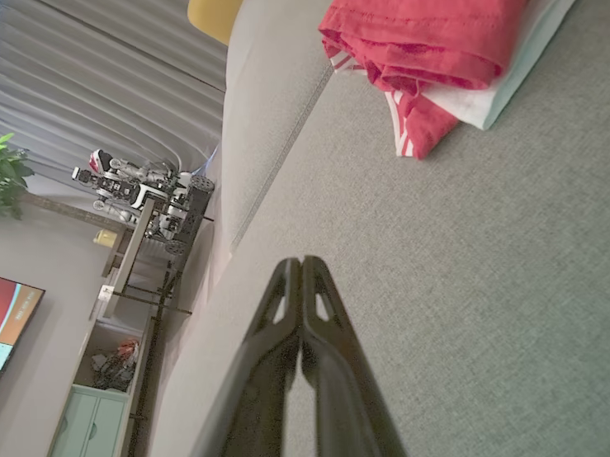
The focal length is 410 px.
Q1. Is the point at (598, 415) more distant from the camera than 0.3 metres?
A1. no

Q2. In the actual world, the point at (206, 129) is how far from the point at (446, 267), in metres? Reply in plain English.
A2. Around 3.79 metres, point to point.

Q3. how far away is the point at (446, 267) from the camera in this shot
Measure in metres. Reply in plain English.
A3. I'd say 0.19 metres.

